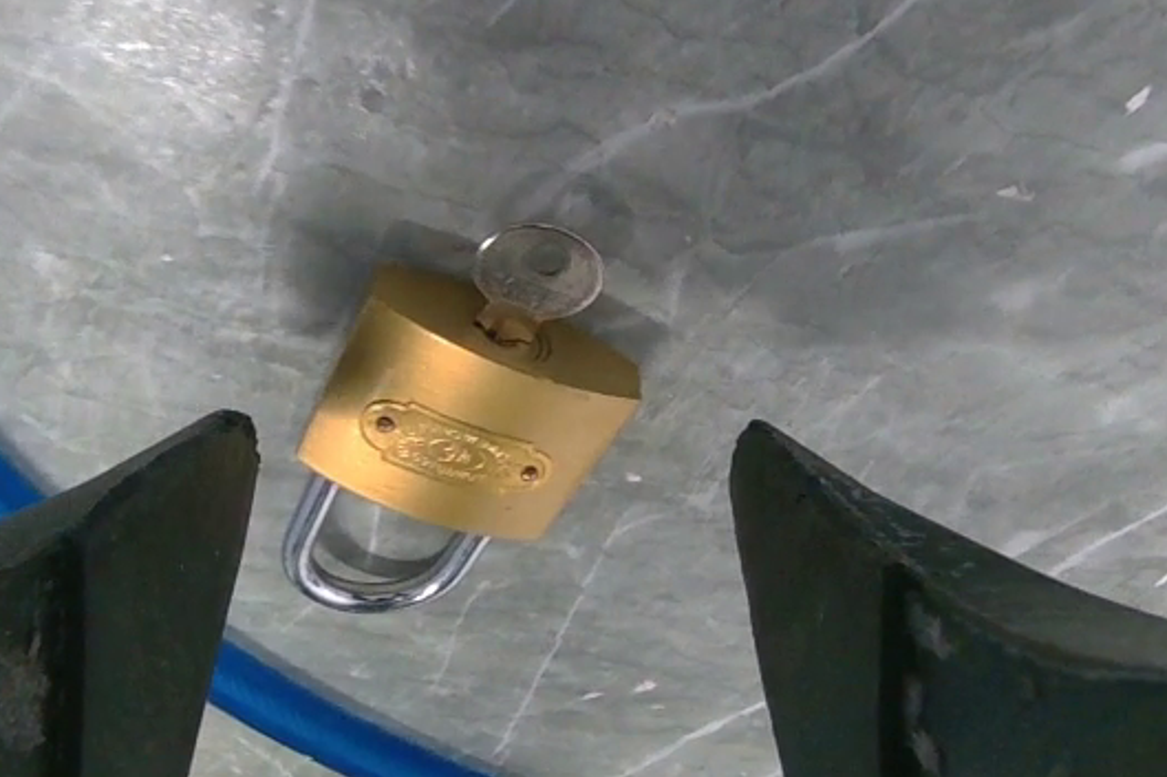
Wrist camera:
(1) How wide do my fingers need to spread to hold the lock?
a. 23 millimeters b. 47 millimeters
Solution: b
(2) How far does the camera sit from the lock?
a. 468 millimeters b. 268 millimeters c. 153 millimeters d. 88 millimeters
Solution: c
